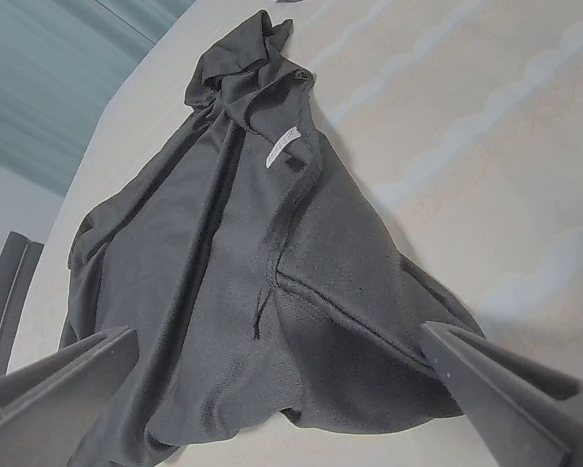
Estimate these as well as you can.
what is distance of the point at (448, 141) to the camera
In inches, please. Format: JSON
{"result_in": 5.6}
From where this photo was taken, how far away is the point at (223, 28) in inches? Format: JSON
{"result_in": 18.6}
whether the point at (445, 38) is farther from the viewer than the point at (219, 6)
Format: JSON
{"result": false}
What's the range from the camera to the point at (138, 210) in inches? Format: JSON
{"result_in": 14.4}
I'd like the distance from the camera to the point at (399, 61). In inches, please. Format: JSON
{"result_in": 7.1}
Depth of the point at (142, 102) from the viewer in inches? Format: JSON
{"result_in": 26.2}
